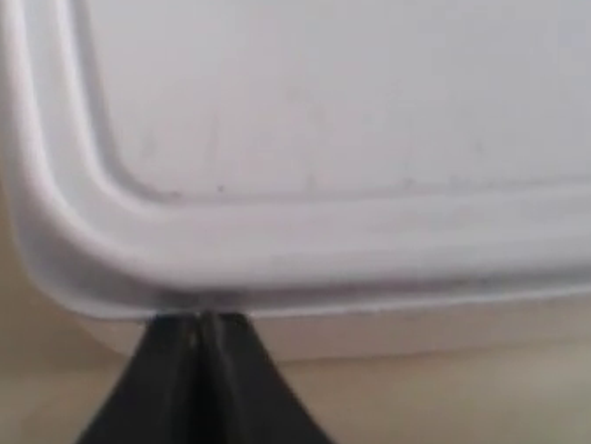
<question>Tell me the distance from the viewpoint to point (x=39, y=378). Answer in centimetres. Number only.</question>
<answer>17.4</answer>
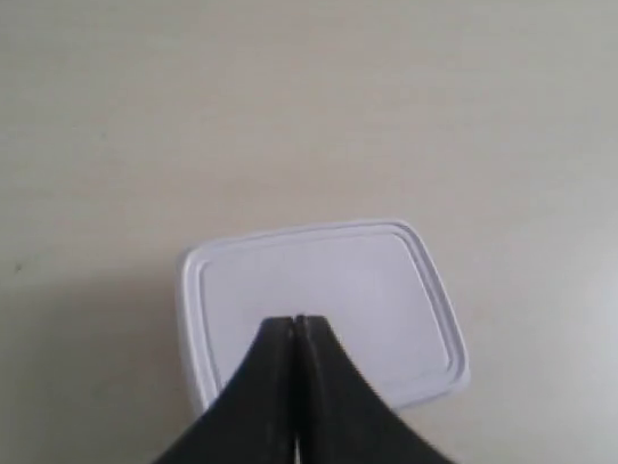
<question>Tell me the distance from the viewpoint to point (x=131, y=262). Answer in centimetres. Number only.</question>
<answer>42.4</answer>
